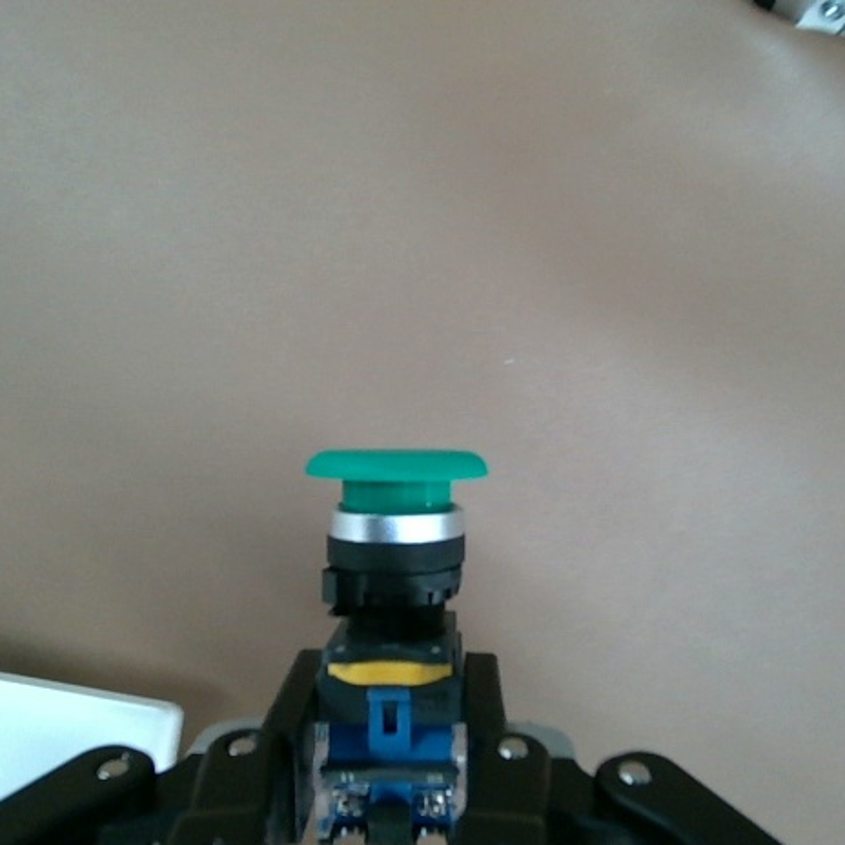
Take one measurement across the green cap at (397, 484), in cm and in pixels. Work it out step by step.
Real span ≈ 1.3 cm
Endpoints: (397, 450), (397, 514)
Span in pixels = 514 − 450 = 64 px
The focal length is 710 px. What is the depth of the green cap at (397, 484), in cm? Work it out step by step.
Depth = focal length × real span ÷ span in pixels = 710 × 1.3 ÷ 64 = 14.4 cm
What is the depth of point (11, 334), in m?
0.389
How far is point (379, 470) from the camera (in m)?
0.139
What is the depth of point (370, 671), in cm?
13.2
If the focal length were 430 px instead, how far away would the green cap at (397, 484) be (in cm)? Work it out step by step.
Depth = focal length × real span ÷ span in pixels = 430 × 1.3 ÷ 64 = 8.7 cm
